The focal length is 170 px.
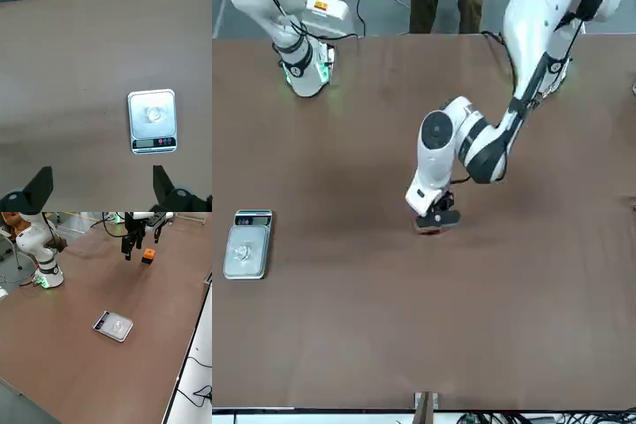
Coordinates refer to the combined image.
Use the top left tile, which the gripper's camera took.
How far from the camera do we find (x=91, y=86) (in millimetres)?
562

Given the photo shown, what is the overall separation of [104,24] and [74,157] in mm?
449

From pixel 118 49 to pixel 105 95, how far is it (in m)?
0.153

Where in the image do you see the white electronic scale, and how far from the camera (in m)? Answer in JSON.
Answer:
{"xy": [135, 116], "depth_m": 0.528}

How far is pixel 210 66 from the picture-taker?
52.7cm

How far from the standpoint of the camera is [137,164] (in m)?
0.572

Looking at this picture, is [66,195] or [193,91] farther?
[66,195]

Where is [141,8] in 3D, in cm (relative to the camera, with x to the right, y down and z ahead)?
(11.0, -30.4, 53.0)

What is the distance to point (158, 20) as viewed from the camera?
0.528 meters

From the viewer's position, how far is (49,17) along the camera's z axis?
55.4 cm

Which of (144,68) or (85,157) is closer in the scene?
(144,68)

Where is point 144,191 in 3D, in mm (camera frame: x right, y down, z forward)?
(131, 295, 578)

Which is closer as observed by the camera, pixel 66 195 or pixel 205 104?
pixel 205 104

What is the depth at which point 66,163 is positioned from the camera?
0.591 metres

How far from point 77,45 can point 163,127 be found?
0.378 meters

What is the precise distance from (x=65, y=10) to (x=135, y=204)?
0.688m

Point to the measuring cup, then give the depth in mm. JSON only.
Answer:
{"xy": [155, 114], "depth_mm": 520}

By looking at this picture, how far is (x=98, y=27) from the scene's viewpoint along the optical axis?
1.787 ft

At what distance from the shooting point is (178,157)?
55.8 cm
